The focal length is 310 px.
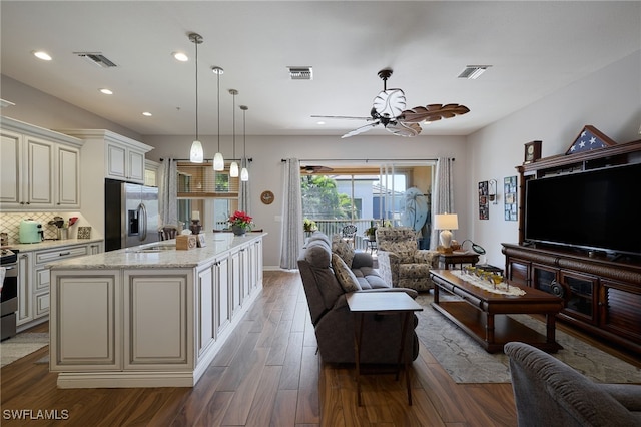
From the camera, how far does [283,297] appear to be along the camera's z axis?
15.5 ft

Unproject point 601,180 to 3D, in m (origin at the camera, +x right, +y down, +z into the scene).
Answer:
(2.93, -0.34, 3.23)

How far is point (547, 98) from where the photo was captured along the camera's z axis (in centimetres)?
454

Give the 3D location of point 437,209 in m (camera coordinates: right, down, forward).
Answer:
(2.60, -0.08, 6.90)

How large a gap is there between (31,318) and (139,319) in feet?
7.42

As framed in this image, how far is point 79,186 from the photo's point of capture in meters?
4.52

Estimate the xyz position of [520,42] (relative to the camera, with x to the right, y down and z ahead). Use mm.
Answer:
(1990, -1700, 3078)

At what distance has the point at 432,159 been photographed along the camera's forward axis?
274 inches

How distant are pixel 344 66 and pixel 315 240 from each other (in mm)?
2037

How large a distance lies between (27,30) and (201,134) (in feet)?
12.8

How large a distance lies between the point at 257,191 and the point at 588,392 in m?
6.51

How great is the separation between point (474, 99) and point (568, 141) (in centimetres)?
137

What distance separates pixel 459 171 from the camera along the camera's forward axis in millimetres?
6977

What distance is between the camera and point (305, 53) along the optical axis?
3.29 metres

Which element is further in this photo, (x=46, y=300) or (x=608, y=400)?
(x=46, y=300)

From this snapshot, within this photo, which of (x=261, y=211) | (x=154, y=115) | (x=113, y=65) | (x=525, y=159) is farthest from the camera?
(x=261, y=211)

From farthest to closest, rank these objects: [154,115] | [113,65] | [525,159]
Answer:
[154,115] → [525,159] → [113,65]

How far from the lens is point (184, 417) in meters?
1.97

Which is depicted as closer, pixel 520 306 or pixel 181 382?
pixel 181 382

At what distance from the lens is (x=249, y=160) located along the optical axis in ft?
22.4

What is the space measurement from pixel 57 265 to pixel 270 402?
71.8 inches

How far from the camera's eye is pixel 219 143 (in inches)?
267

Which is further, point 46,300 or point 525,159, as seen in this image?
point 525,159
